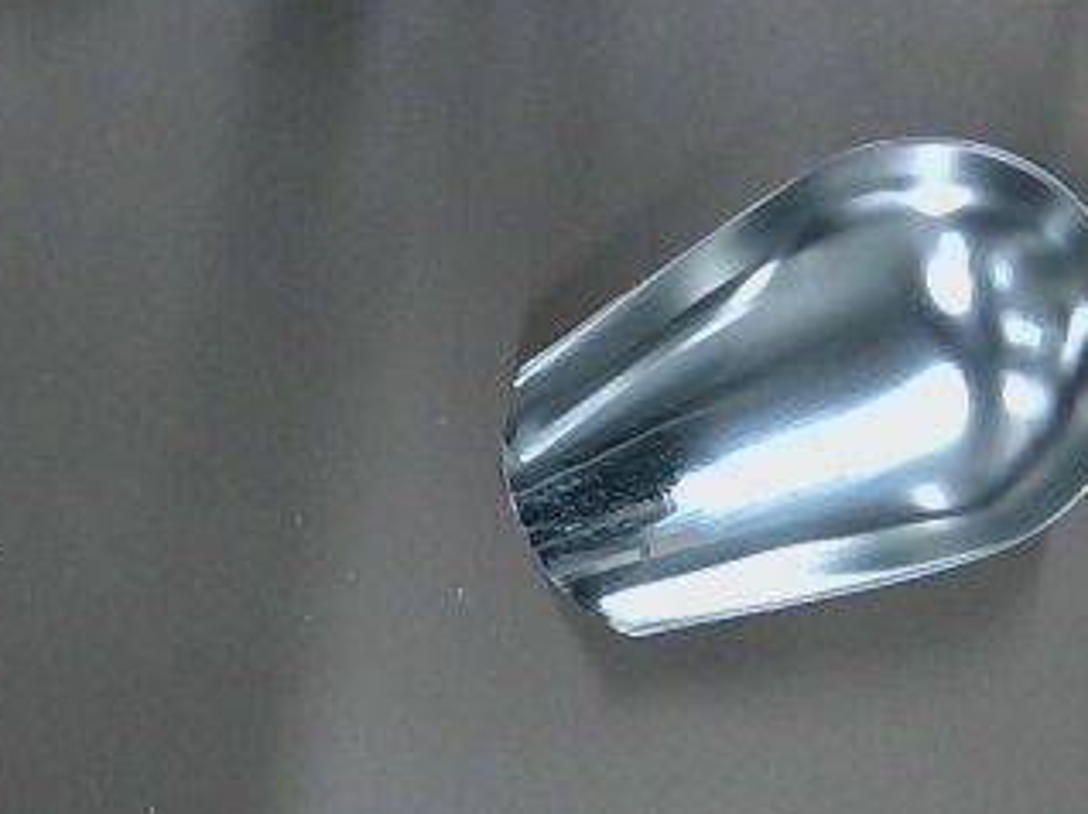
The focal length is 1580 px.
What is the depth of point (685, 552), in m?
0.38
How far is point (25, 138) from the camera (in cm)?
39.7
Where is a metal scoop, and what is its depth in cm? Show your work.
Pixel: (881, 377)
Edge pixels: (977, 145), (1068, 507)
Apparent size = sqrt((1068 - 977)^2 + (507 - 145)^2) = 373 px
Real size: about 8.5 cm
Depth = focal length * real size / apparent size = 1580 * 8.5 / 373 = 36.0 cm
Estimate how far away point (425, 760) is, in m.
0.39
